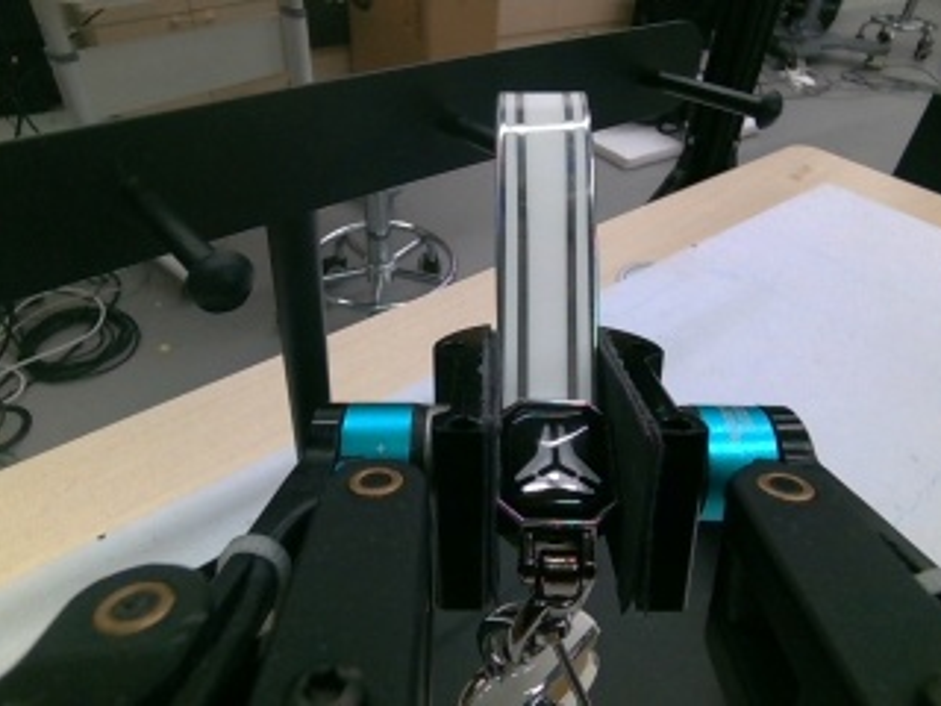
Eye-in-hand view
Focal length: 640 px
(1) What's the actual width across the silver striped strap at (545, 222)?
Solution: 15 mm.
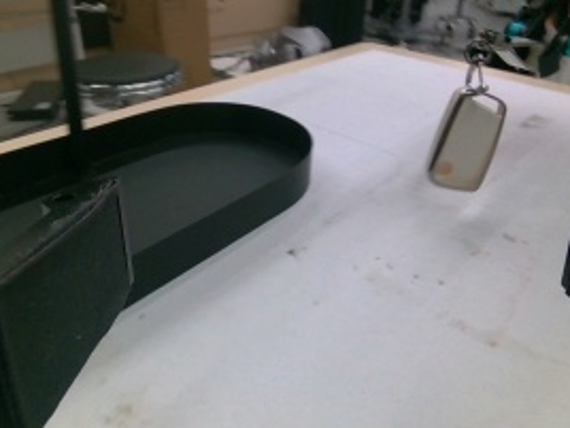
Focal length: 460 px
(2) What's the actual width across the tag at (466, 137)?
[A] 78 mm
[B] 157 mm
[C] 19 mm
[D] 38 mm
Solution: [D] 38 mm
